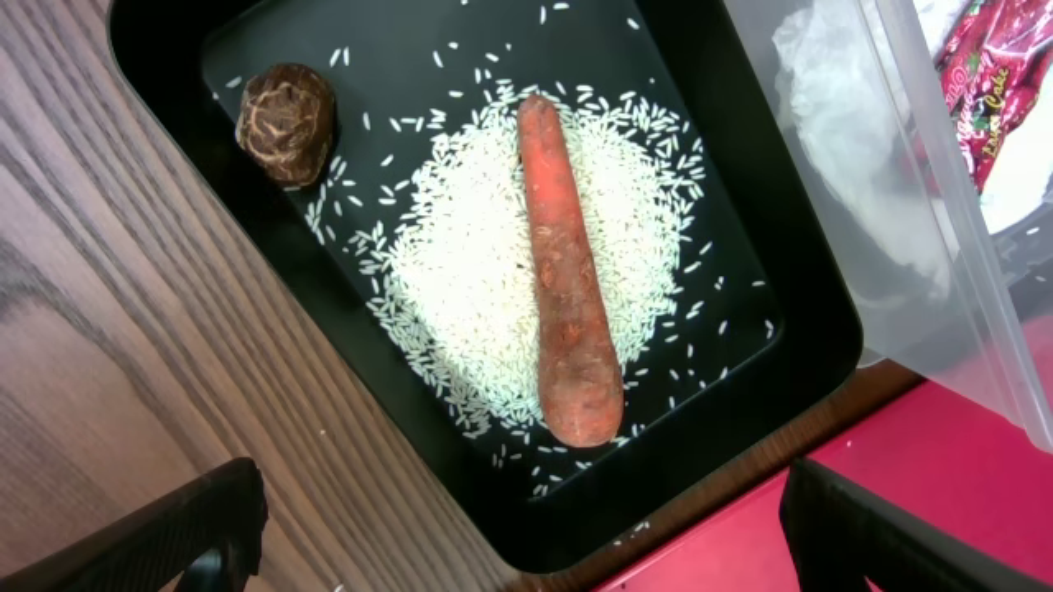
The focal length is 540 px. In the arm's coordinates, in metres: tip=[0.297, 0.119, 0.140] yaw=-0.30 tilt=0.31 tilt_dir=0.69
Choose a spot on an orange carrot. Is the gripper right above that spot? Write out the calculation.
Orange carrot: pixel (579, 372)
Where the gripper would land: (469, 308)
Gap right in the picture: about 0.042 m
Gap up in the picture: about -0.021 m
Picture right, in the arm's axes = (cos(yaw), sin(yaw)) = (cos(-0.30), sin(-0.30)) = (0.955, -0.296)
Picture up, in the arm's axes = (-sin(yaw), cos(yaw)) = (0.296, 0.955)
Move = gap right * picture right + gap up * picture up = 0.042 * (0.955, -0.296) + (-0.021) * (0.296, 0.955) = (0.034, -0.032) m
New position = tip + move = (0.297, 0.119) + (0.034, -0.032) = (0.331, 0.087) m
Length of the move = sqrt(0.034^2 + (-0.032)^2) = 0.047 m
Lined up (within 0.02 m)? 0.047 >= 0.02, so no
